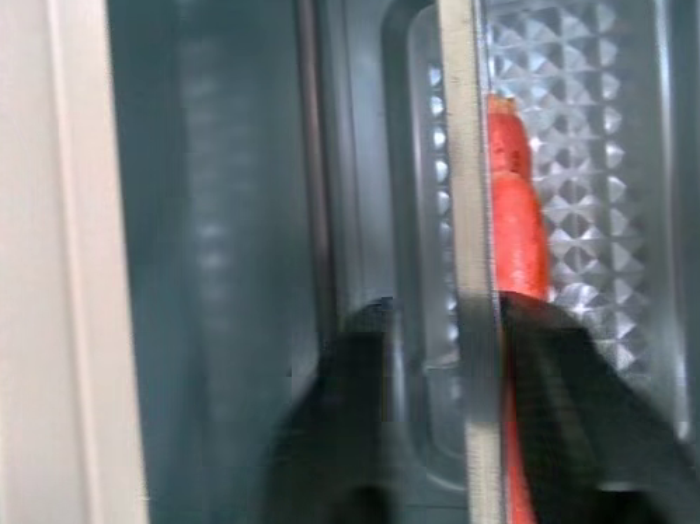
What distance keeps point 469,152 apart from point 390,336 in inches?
1.22

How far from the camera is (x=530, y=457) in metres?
0.072

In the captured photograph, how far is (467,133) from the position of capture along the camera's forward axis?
8.5cm

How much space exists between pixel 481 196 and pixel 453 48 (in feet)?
0.078

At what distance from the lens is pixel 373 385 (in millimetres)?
74

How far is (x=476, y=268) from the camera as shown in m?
0.085

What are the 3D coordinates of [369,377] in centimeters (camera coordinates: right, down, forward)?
(0.3, 1.6, 7.6)

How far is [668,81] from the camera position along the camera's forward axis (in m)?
0.219

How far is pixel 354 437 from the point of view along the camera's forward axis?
0.065 metres

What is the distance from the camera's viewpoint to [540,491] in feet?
0.224

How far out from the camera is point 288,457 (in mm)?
66

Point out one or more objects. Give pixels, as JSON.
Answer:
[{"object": "sausage", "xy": [516, 196]}]

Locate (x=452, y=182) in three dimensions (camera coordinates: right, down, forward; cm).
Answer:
(1.6, -1.2, 8.6)
